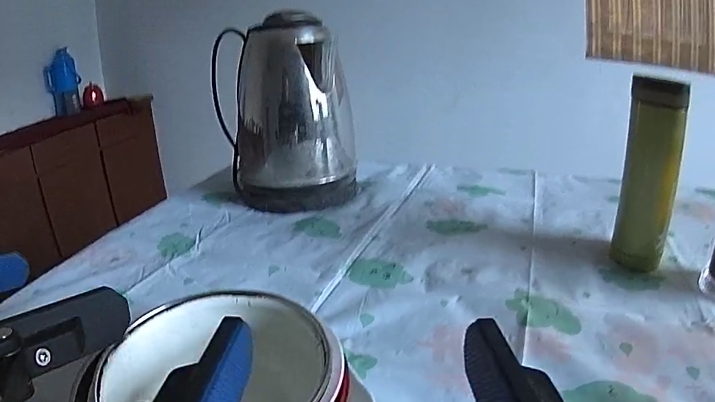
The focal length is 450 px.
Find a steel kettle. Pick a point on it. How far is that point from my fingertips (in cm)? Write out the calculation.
Where the fingertips would meet: at (359, 333), depth ≈ 12.9 cm
Steel kettle: at (296, 136), depth ≈ 55.1 cm
Forward = object depth − fingertip depth = 55.1 − 12.9 = 42.2 cm
Right of the fingertips ≈ -7.5 cm
Down from the fingertips ≈ -12.6 cm
Straight-line distance = √(forward² + right² + down²) = √(42.2² + (-7.5)² + (-12.6)²) = 44.7 cm
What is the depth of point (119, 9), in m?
2.159
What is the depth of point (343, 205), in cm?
57.8
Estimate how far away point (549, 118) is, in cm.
161.0
